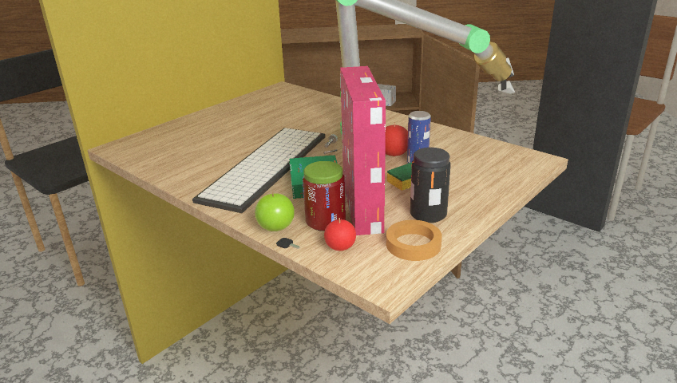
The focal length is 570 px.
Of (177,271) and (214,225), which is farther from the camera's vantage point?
(177,271)

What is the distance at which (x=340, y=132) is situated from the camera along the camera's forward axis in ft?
5.23

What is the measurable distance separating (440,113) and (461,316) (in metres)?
0.77

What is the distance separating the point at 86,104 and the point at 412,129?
2.852 feet

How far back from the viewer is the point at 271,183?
4.365 feet

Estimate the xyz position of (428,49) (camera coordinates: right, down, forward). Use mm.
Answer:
(344, -543, 2169)

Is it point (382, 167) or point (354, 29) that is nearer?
point (382, 167)

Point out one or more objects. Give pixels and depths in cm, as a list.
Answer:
- can (417,132): 134.3 cm
- key (287,243): 111.8 cm
- jar (323,194): 111.1 cm
- box (363,148): 105.0 cm

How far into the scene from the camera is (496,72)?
61.68 inches

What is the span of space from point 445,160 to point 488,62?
54.5 cm

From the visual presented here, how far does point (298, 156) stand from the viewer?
1441 mm

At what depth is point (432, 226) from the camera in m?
1.12

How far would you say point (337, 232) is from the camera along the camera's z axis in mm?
1065

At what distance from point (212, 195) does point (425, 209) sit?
1.560ft

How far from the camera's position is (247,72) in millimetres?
1896

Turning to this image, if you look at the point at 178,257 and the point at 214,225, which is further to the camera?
the point at 178,257

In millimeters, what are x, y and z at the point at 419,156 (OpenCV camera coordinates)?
(161, -69, 1126)

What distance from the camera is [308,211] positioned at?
1.15 meters
